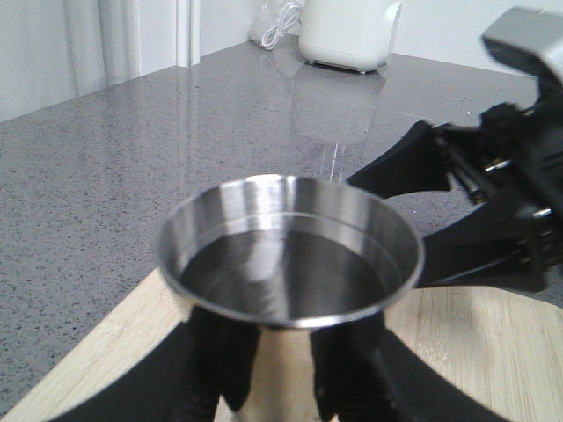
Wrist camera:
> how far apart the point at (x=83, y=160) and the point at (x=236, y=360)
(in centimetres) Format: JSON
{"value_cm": 44.5}
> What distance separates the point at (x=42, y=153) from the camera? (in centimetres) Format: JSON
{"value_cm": 46.1}
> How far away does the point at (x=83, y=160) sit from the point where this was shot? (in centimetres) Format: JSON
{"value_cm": 46.0}
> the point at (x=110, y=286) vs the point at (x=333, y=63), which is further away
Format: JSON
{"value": "point at (x=333, y=63)"}
